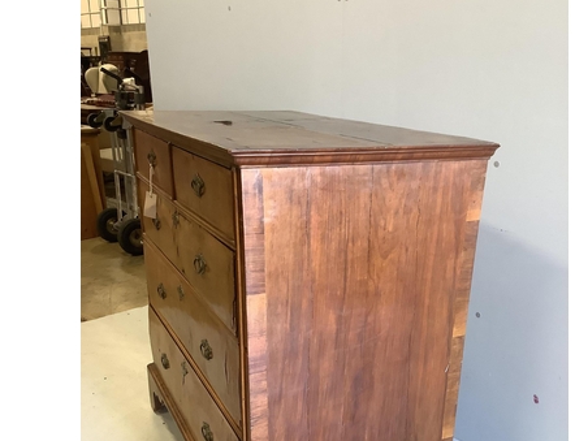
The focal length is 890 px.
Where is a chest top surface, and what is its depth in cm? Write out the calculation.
Location: (299, 138)
Opposite edges: (125, 117), (494, 148)
Size in the image = √((494 − 125)² + (148 − 117)²) = 370 px
Real size ≈ 83.0 cm
Distance from the camera = focal length × real size / size in the image = 890 × 83.0 / 370 = 199.6 cm
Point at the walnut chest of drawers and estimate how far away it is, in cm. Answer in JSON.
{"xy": [307, 318], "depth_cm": 193.5}
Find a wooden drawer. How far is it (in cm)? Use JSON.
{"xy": [199, 414], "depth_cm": 232.6}
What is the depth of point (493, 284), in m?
2.450
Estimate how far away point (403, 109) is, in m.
2.525
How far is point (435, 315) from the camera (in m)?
2.102
